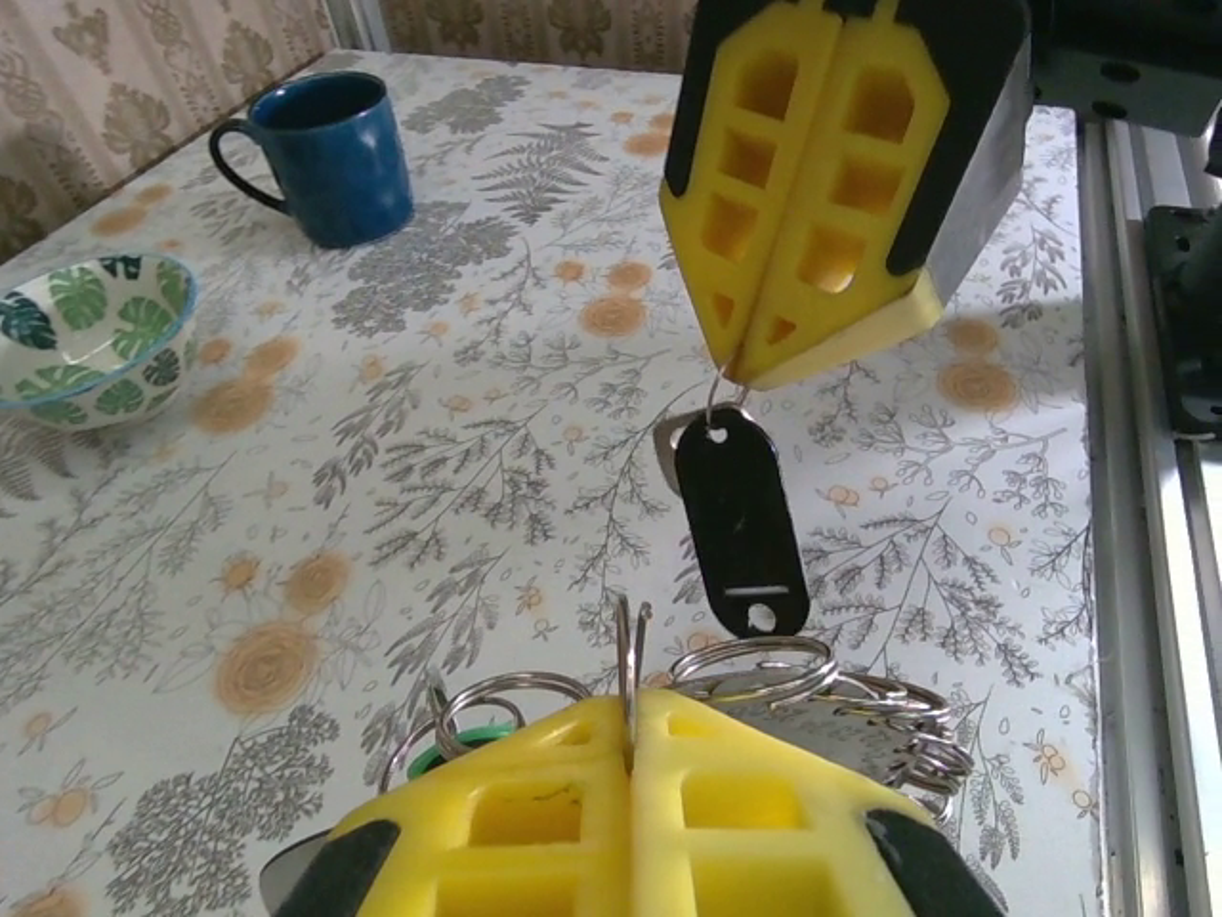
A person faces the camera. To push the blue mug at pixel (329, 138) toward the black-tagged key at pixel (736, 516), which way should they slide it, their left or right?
Left
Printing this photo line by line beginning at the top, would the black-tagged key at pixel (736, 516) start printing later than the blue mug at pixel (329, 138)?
Yes
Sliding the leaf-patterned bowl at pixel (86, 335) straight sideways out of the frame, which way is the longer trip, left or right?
Right
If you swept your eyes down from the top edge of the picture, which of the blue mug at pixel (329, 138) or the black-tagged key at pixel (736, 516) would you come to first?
The blue mug
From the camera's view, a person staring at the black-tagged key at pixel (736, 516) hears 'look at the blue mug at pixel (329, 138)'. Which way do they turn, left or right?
Left
